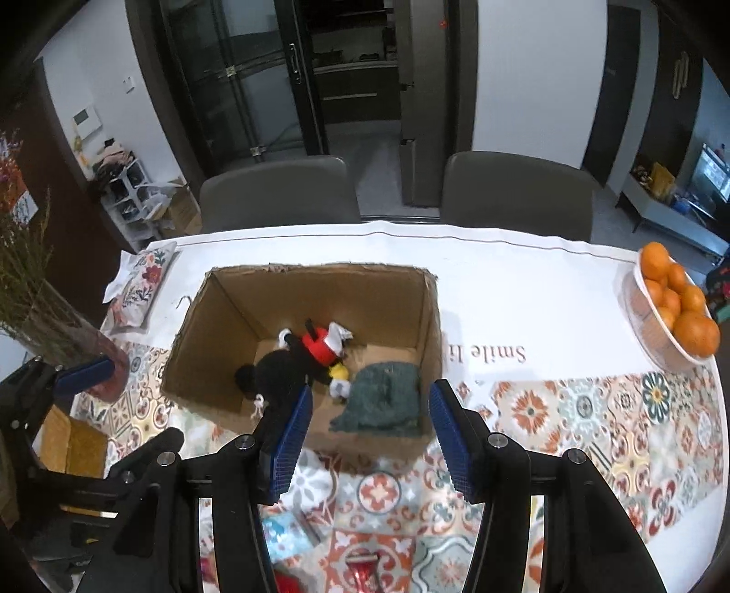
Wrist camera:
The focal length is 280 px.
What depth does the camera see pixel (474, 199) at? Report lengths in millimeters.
About 489 mm
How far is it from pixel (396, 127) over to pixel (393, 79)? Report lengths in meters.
About 0.567 m
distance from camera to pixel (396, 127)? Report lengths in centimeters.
About 253.1 cm
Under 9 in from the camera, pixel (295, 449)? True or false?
True
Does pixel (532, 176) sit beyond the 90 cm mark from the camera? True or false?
False
